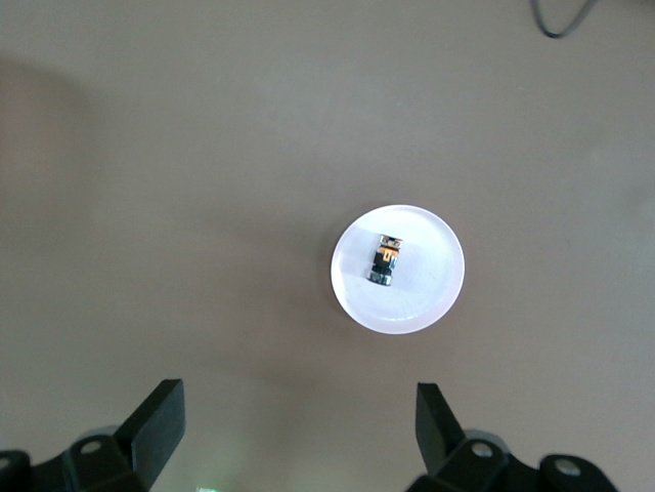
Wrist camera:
Estimate the camera's range to the orange switch at (386, 259). (in millimeters) Digits only. -> 526
Is the spot at (288, 337) at less than 1200 millimetres from the camera? True or false? -> True.
Quick one: depth of the pink plate at (425, 297) in millimeters? Digits only. -> 574
I'm wondering how far the orange switch at (386, 259) is from the pink plate at (425, 297). (in millimeters) Digits only. -> 97
